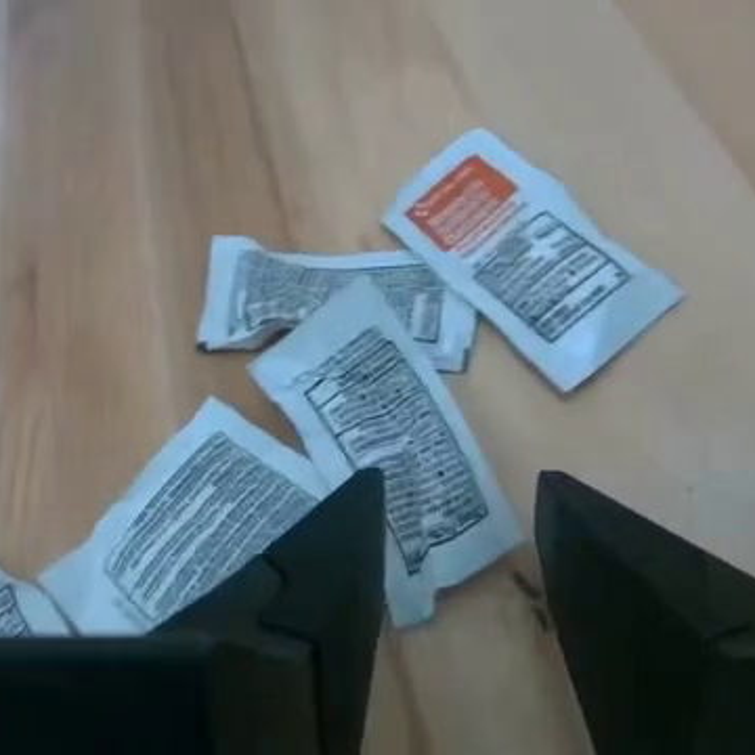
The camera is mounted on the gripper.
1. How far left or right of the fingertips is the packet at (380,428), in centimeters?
1.4 centimeters left
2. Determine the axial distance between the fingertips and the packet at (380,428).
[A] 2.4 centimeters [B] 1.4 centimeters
A
